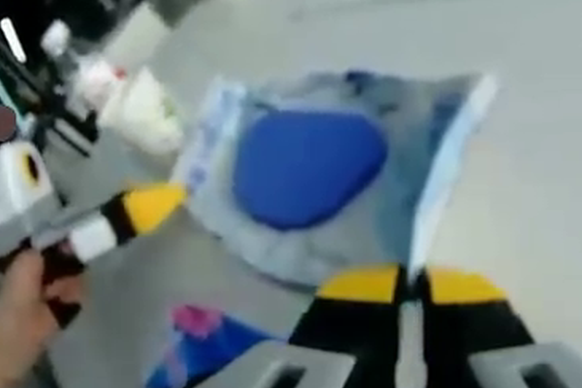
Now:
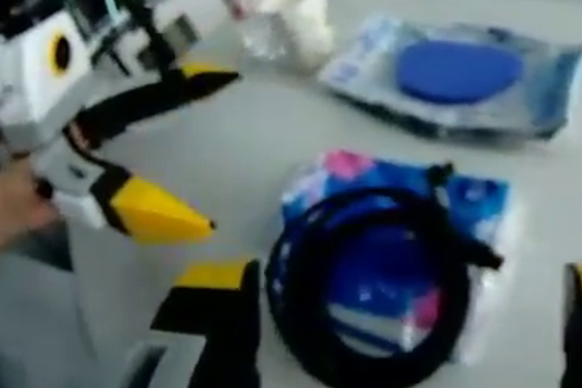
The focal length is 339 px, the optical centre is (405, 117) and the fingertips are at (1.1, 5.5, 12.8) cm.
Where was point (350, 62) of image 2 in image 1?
[197, 163]
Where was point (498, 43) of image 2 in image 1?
[355, 101]
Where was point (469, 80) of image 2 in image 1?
[314, 182]
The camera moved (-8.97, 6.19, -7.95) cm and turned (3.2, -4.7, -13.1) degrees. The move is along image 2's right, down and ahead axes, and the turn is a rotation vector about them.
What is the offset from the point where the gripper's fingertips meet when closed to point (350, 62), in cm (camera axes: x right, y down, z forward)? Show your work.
Same point in image 1: (197, 163)
Lens distortion: too large to triangulate
Estimated depth ≈ 30.3 cm
Right of the camera = (x − centre x) × depth ÷ focal length = (350 − 405) × 30.3 ÷ 339 = -4.9 cm
Down from the camera = (y − centre y) × depth ÷ focal length = (62 − 117) × 30.3 ÷ 339 = -4.9 cm
Offset = (right, down, depth) − fingertips = (-4.9, -4.9, 30.3) − (1.1, 5.5, 12.8) = (-6.0, -10.4, 17.5) cm
Between the fingers? no
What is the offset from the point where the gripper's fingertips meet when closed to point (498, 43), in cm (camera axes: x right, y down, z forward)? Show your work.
Same point in image 1: (355, 101)
Lens distortion: small
Corrected for the turn = (355, 101) rotated by (-3.2, 4.7, 13.1) degrees = (386, 112)
Parallax in x = 386 − 498 = -112 px
Pixels from centre = 386 − 405 = -19 px
Depth = (focal length × move right − pixels from centre × move ahead) ÷ parallax = (339 × (-8.97) − (-19) × (-7.95)) ÷ (-112) = (-3040.83 − 151.05) ÷ (-112) = -3191.88 ÷ (-112) = 28.5 cm
Right of the camera ≈ 8.1 cm
Down from the camera ≈ -6.5 cm
Offset = (right, down, depth) − fingertips = (8.1, -6.5, 28.5) − (1.1, 5.5, 12.8) = (7.0, -12.0, 15.7) cm
Between the fingers? no
